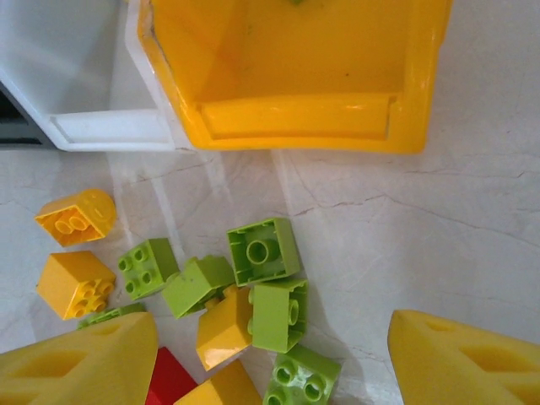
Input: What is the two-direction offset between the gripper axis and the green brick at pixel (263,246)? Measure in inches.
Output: 0.1 to the left, then 1.3 down
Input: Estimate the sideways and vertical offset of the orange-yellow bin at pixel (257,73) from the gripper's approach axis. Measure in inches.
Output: 0.3 to the left, then 2.1 up
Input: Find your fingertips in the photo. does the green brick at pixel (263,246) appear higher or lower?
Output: Higher.
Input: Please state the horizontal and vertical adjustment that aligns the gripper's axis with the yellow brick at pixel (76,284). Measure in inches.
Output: 5.2 to the left, then 3.0 down
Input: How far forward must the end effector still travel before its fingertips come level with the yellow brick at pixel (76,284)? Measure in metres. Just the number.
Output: 0.109
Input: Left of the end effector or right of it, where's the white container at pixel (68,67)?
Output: left
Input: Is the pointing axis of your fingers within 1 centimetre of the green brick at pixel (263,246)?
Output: No.
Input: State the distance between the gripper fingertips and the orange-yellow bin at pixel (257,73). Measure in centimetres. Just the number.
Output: 16.1
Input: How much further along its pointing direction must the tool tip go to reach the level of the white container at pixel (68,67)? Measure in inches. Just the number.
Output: 7.1
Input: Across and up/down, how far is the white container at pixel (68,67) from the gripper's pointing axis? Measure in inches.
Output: 5.5 to the left, then 2.2 up
